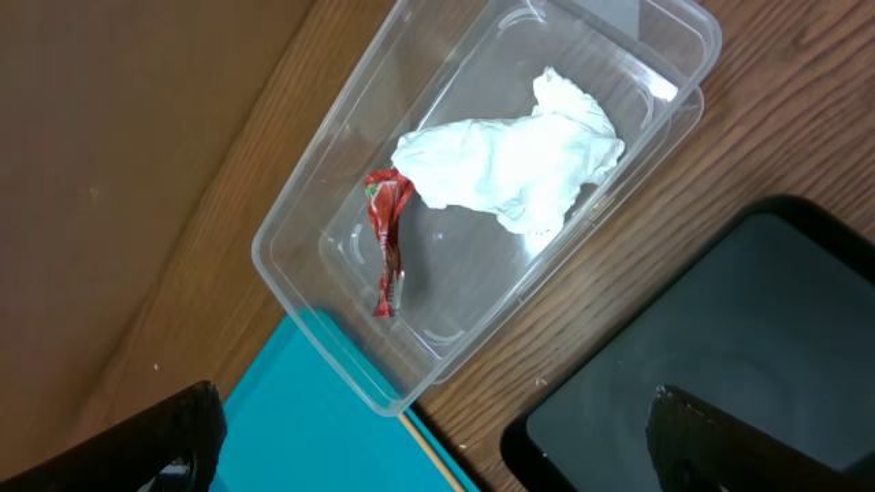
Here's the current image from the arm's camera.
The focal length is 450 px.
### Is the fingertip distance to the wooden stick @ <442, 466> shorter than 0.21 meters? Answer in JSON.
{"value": false}

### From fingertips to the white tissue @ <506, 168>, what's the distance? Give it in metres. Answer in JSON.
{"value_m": 0.267}

